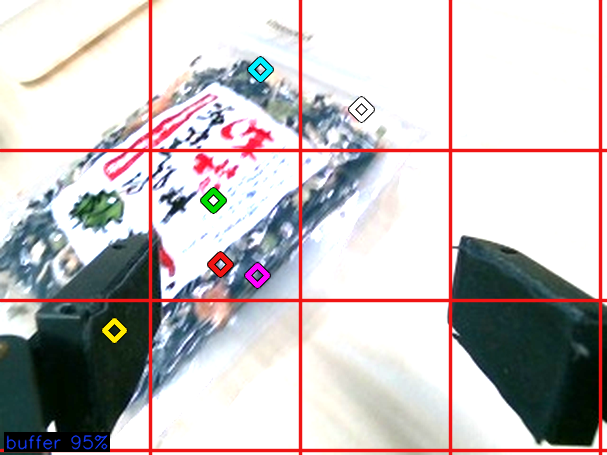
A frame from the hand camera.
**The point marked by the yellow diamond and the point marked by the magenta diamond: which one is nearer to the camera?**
point marked by the yellow diamond

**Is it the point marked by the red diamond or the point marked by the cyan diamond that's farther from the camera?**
point marked by the cyan diamond

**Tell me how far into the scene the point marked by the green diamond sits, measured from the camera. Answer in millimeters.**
198

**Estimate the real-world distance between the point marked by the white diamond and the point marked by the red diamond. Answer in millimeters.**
116

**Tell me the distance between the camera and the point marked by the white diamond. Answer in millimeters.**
230

